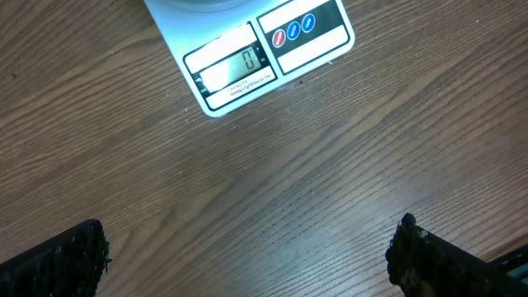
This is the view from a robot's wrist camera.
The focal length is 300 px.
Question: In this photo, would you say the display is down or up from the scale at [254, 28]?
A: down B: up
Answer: A

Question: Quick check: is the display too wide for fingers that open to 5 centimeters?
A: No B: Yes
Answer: A

